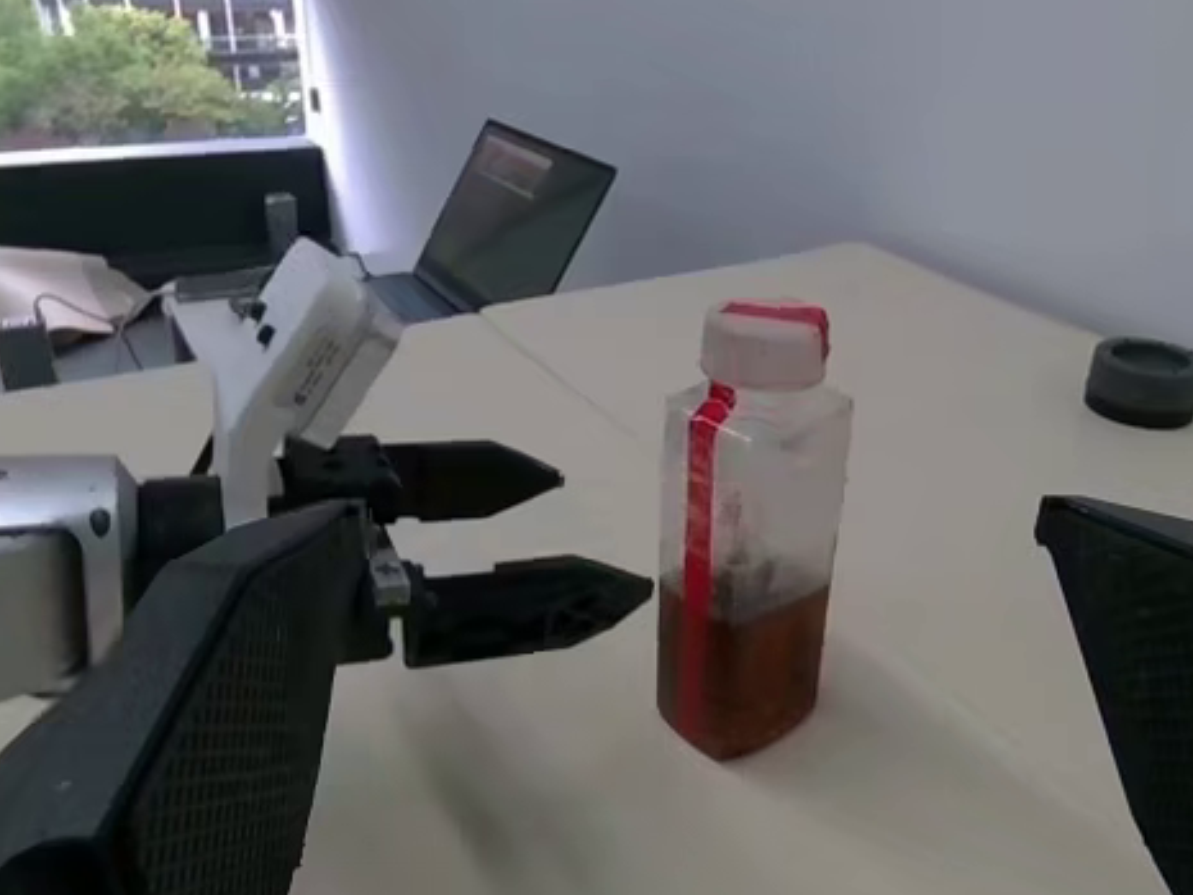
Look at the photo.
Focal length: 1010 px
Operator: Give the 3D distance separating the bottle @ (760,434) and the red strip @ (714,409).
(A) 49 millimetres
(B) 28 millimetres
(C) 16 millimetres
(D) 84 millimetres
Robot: (C)
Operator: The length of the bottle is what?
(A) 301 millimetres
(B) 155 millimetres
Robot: (B)
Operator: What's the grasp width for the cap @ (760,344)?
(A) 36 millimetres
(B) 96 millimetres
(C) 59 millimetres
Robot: (A)
